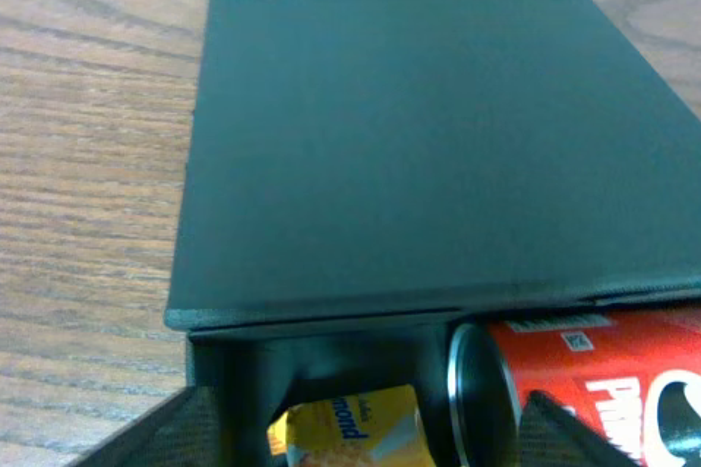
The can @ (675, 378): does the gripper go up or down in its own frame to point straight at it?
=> Down.
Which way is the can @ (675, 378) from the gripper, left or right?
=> Right.
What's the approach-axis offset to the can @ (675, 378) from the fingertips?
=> About 1.7 in.
